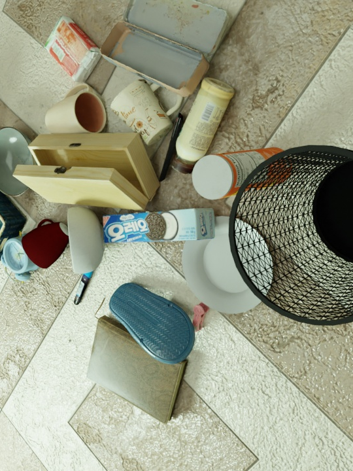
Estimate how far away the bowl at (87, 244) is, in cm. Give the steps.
Opposite edges: (82, 206), (90, 272)
Actual size ≈ 13.2 cm
Size in pixels = sqrt((90 - 82)^2 + (272 - 206)^2) = 66 px
Focal length ≈ 600 px
Distance = focal length * actual size / size in pixels = 600 * 13.2 / 66 = 120.0 cm
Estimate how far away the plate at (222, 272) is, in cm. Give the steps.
Opposite edges: (215, 217), (250, 309)
Actual size ≈ 17.3 cm
Size in pixels = sqrt((250 - 215)^2 + (309 - 217)^2) = 98 px
Distance = focal length * actual size / size in pixels = 600 * 17.3 / 98 = 105.9 cm
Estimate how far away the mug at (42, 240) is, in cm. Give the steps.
Opposite edges: (28, 257), (66, 225)
Actual size ≈ 10.8 cm
Size in pixels = sqrt((66 - 28)^2 + (257 - 225)^2) = 50 px
Distance = focal length * actual size / size in pixels = 600 * 10.8 / 50 = 129.6 cm
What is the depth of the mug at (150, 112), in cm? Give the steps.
Opposite edges: (128, 84), (170, 127)
Actual size ≈ 10.9 cm
Size in pixels = sqrt((170 - 128)^2 + (127 - 84)^2) = 60 px
Distance = focal length * actual size / size in pixels = 600 * 10.9 / 60 = 109.0 cm
